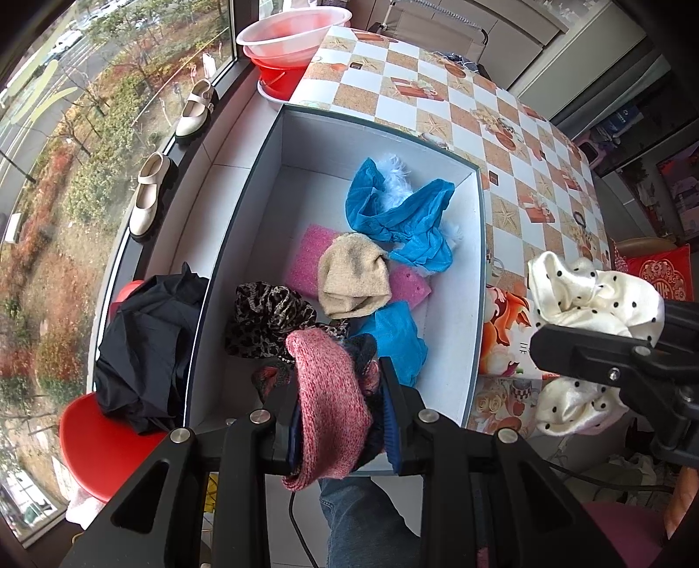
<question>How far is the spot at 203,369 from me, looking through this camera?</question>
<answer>Close to 6.6 in.</answer>
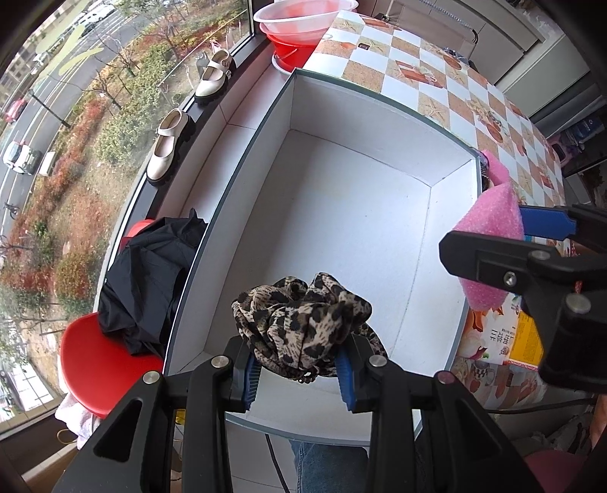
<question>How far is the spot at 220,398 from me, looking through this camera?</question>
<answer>Close to 2.4 in.</answer>
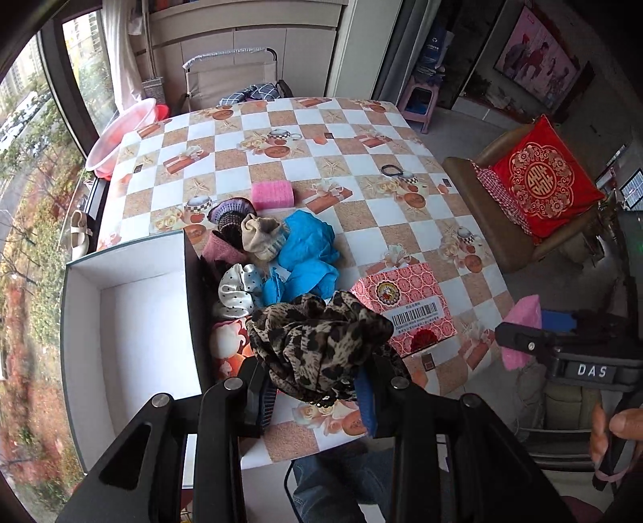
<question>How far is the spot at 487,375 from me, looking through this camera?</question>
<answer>Close to 35.3 in.</answer>
